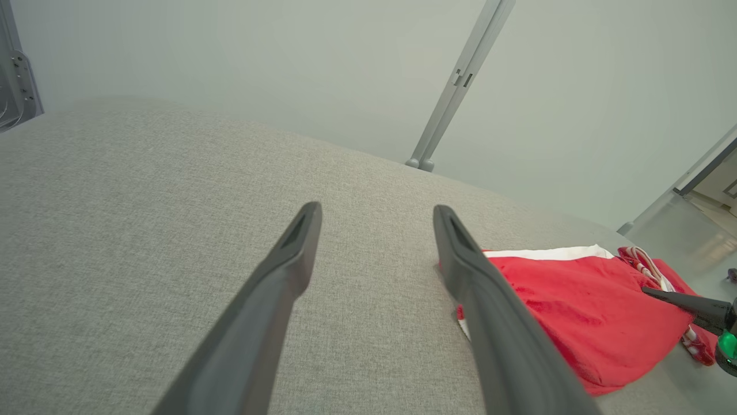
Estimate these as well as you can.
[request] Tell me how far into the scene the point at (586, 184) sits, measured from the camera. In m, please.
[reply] 0.911
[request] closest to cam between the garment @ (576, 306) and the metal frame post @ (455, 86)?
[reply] garment
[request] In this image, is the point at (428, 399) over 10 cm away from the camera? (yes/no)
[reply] yes
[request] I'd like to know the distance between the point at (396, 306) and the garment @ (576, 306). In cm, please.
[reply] 18.7
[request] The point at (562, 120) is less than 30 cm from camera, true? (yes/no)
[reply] no
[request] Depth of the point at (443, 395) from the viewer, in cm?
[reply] 20.0
